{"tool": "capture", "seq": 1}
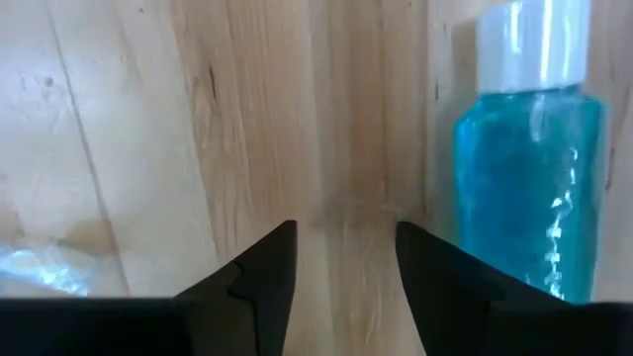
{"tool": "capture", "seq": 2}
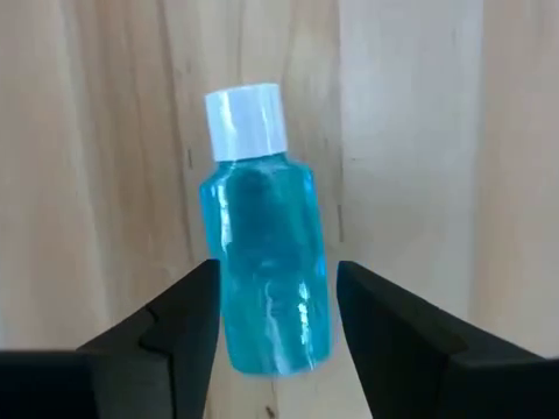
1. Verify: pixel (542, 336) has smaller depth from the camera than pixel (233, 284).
No
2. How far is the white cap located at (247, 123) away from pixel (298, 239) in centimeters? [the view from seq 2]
3.8 cm
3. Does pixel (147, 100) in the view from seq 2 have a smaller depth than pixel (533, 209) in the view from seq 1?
No
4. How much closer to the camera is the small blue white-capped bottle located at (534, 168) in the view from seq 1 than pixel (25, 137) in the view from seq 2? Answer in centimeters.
3.6 cm
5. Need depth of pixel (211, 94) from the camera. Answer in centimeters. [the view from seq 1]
10.7 cm
